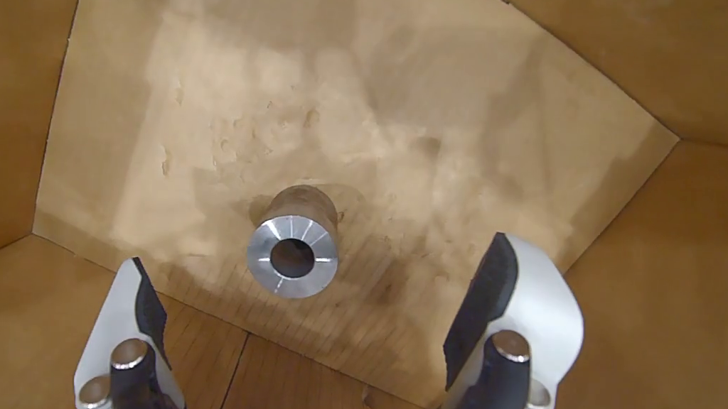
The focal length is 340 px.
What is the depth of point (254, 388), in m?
0.187
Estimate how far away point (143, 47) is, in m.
0.159
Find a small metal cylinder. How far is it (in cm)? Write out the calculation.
Location: (291, 255)
Opposite edges: (250, 241), (337, 241)
Size in the image = 337 − 250 = 87 px
True size ≈ 3.5 cm
Depth = focal length × true size / size in the image = 340 × 3.5 / 87 = 13.7 cm
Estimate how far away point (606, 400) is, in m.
0.145
